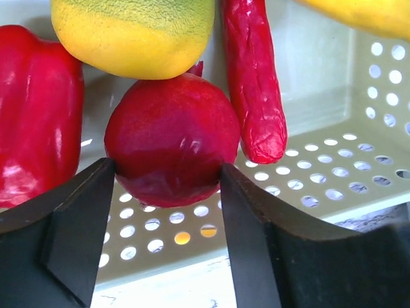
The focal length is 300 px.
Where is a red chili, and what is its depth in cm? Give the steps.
Position in the image: (252, 75)
Edges: (227, 71), (274, 63)
Size in the image = sqrt((274 - 227)**2 + (71 - 63)**2) = 48 px
Physical size ~ 2.8 cm
Distance = focal length * physical size / size in the image = 300 * 2.8 / 48 = 17.5 cm
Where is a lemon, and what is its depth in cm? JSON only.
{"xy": [133, 9], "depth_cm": 11.1}
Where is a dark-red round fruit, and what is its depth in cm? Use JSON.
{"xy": [172, 132], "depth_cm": 12.5}
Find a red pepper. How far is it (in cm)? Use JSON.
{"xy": [4, 112], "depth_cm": 13.2}
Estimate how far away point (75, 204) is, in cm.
9.1
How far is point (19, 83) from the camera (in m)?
0.132
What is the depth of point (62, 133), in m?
0.140
